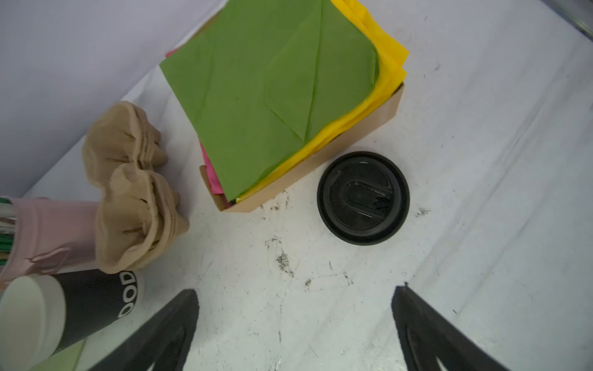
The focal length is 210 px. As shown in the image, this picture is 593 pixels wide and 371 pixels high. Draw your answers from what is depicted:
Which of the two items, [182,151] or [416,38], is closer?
[416,38]

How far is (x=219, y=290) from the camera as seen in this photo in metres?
0.27

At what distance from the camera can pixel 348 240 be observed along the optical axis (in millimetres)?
207

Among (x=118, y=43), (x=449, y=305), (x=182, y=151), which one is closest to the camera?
(x=449, y=305)

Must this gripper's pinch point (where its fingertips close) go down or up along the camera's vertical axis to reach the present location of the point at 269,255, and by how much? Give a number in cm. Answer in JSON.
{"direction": "down", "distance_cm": 3.5}

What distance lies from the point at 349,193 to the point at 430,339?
0.467ft

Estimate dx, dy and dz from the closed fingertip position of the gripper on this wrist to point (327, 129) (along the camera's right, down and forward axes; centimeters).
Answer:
(3.5, -9.6, 10.7)

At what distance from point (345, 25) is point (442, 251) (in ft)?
0.74

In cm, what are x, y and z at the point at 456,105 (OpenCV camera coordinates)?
(16.5, -7.0, 21.1)

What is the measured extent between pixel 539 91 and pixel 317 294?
0.28m

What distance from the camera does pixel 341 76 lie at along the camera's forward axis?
0.665 ft

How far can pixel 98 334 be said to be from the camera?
1.066 feet

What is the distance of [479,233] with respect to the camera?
19.0cm

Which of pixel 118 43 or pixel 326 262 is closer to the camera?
pixel 326 262

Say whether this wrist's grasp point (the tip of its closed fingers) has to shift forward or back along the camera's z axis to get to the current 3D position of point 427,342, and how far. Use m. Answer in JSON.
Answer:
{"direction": "back", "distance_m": 0.023}

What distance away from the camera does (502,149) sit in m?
0.19

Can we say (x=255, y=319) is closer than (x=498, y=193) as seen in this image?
No

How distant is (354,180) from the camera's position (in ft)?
0.67

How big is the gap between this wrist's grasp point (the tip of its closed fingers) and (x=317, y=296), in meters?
0.15

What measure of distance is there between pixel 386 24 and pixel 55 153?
0.66m

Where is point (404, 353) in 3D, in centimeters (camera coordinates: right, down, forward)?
(4.6, 6.7, 8.6)

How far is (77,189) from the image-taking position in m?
0.39

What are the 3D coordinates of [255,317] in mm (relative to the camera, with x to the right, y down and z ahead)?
(-45, 152, 247)

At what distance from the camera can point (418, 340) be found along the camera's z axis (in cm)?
7.9

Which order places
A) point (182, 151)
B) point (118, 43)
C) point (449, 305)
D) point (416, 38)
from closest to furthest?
point (449, 305)
point (416, 38)
point (182, 151)
point (118, 43)

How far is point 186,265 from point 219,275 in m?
0.06

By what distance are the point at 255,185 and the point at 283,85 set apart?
0.10 m
